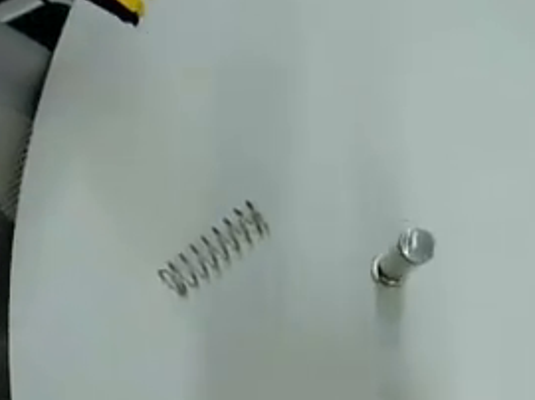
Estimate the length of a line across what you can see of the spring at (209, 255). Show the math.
True size ≈ 5.3 cm
Opposite edges: (169, 288), (261, 215)
Apparent size = √((261 - 169)² + (288 - 215)²) = 117 px
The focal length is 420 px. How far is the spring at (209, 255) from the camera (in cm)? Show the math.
Distance from the camera = focal length × true size / apparent size = 420 × 5.3 / 117 = 19.0 cm
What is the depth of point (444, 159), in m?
0.19
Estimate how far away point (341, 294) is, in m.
0.18
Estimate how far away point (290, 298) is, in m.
0.18
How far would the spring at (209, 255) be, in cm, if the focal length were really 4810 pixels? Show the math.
Distance from the camera = focal length × true size / apparent size = 4810 × 5.3 / 117 = 217.9 cm
